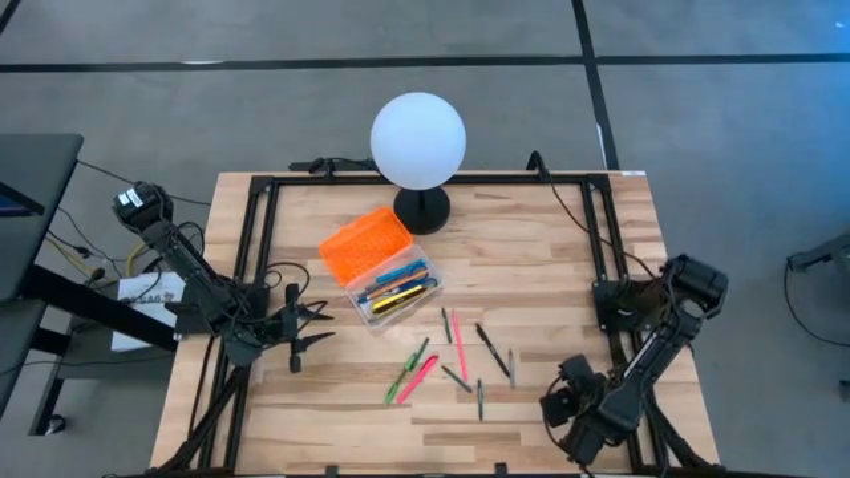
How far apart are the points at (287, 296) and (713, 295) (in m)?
0.774
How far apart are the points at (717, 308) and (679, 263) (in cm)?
8.3
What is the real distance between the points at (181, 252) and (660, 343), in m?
0.827
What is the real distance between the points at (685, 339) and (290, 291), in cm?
72.5
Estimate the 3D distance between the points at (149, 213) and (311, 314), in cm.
36.3
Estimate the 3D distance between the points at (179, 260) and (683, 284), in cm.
86.3
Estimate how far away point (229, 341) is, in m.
0.767
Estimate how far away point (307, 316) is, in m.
0.899
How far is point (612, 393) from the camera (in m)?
0.673
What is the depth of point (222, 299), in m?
0.824
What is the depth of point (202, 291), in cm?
81.0
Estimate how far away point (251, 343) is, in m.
0.778
